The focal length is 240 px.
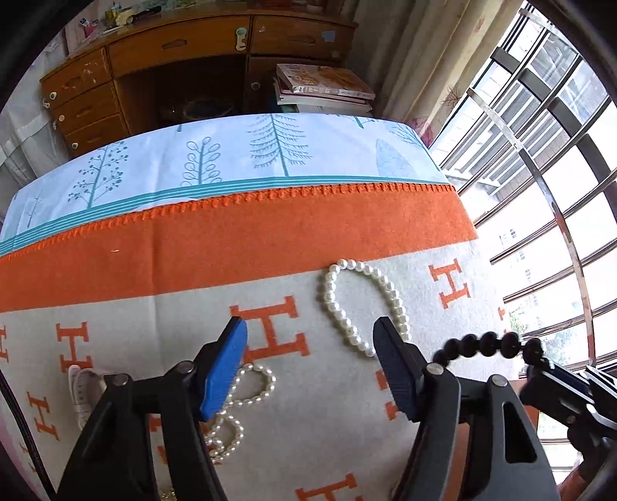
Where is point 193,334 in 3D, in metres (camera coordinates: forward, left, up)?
(0.143, 0.078, -0.050)

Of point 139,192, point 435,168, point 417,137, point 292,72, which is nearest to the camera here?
point 139,192

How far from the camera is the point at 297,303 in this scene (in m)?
0.166

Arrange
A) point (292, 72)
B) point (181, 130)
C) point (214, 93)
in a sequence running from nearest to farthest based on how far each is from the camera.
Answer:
point (181, 130), point (292, 72), point (214, 93)

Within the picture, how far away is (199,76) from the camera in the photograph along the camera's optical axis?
0.618 m

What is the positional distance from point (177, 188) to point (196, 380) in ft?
0.575

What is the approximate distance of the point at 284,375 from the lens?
146 millimetres

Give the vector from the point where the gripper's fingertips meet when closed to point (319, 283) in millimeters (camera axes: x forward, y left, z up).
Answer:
(45, -9, 19)

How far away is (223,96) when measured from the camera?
2.584 feet

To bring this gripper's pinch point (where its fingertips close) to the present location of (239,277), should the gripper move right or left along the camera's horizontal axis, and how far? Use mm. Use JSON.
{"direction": "left", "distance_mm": 48}

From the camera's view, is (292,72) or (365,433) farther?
(292,72)

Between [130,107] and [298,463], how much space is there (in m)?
1.112

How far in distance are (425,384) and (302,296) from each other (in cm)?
11.3

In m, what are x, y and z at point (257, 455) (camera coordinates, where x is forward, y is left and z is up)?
(0.119, 0.034, -0.133)

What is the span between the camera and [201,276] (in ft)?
0.523

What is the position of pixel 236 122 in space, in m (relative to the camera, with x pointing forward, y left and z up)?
(0.229, 0.081, 0.159)

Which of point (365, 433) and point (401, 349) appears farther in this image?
point (365, 433)

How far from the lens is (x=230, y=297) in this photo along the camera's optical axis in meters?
0.159

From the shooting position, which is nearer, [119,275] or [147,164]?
[119,275]

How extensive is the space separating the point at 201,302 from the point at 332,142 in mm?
212

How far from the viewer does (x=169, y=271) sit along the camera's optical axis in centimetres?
15.6

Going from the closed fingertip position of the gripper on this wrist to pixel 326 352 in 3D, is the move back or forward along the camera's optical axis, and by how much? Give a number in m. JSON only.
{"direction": "forward", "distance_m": 0.027}

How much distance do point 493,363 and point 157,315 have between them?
0.318 m

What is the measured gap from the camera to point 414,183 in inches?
9.53

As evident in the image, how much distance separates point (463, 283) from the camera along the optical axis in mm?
205

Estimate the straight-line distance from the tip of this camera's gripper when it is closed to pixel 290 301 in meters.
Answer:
0.038

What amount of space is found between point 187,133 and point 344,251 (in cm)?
21.3
